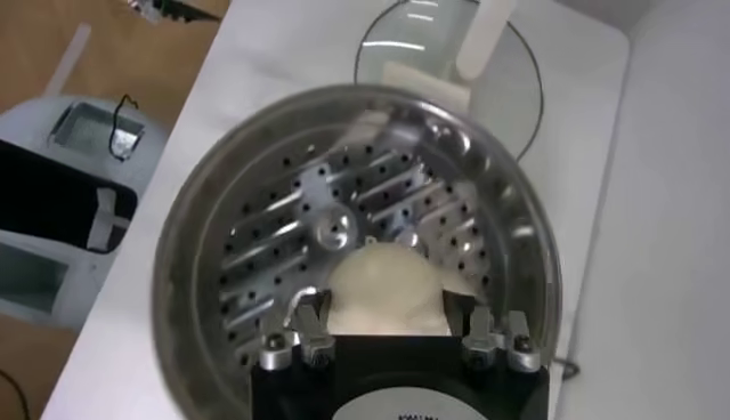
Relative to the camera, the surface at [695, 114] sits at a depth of 44.8 cm.
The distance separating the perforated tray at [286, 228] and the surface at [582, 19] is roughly 60.8 cm.
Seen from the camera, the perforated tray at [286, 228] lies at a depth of 33.1 cm.
